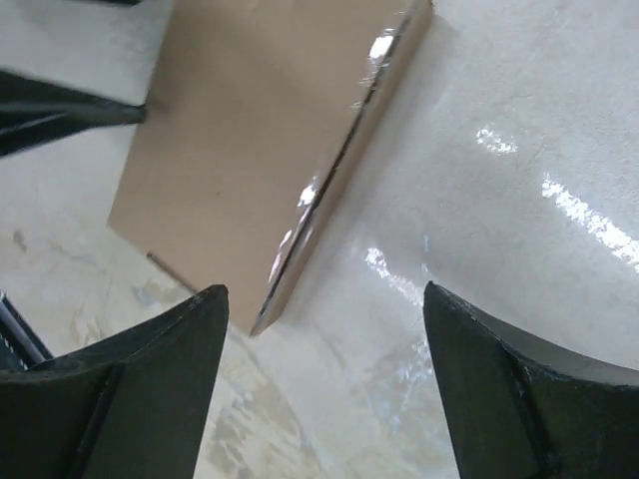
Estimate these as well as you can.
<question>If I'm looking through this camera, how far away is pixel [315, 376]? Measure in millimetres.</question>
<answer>259 millimetres</answer>
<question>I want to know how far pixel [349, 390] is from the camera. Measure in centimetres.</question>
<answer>25.0 centimetres</answer>
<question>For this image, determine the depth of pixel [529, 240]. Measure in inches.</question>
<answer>7.7 inches</answer>
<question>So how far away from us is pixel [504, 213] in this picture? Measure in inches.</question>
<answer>7.8 inches</answer>
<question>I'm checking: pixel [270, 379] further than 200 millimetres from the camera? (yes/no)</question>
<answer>yes</answer>
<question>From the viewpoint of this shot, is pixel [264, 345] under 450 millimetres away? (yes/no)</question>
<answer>yes</answer>
